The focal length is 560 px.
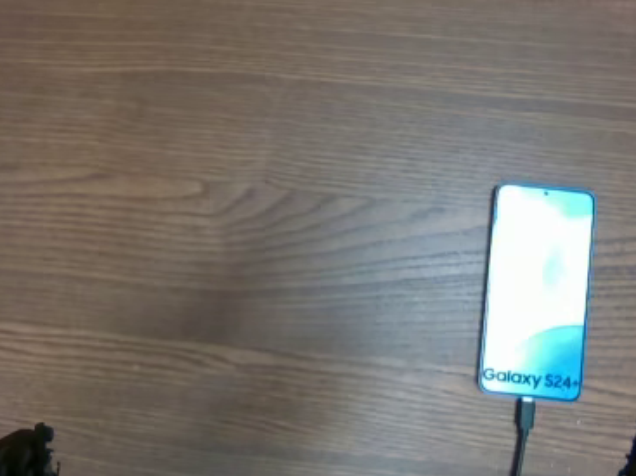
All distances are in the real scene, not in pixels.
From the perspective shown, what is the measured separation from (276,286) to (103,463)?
0.610ft

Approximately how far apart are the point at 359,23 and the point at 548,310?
10.47 inches

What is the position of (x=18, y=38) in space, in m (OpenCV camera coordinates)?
(-0.240, -0.159, 0.457)

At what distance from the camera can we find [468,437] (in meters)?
0.412

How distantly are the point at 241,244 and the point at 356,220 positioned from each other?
89 mm

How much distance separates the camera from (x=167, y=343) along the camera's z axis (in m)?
0.425

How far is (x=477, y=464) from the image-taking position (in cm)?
40.9

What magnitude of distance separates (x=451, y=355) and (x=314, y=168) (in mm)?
176

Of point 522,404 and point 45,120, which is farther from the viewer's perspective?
point 45,120

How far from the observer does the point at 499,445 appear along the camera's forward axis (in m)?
0.411

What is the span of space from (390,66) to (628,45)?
0.188 m

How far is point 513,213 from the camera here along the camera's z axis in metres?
0.423

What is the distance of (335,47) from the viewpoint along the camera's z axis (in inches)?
17.75

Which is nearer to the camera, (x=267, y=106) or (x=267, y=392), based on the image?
(x=267, y=392)

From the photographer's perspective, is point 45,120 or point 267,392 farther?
point 45,120

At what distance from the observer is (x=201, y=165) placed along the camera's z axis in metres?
0.441

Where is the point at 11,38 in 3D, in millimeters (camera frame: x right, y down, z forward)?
(-246, -159, 458)

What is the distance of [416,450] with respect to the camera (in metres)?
0.411

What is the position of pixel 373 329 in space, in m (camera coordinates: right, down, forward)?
(0.042, 0.070, 0.423)

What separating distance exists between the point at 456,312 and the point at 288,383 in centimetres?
13.8

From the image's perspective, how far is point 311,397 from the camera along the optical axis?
16.44 inches
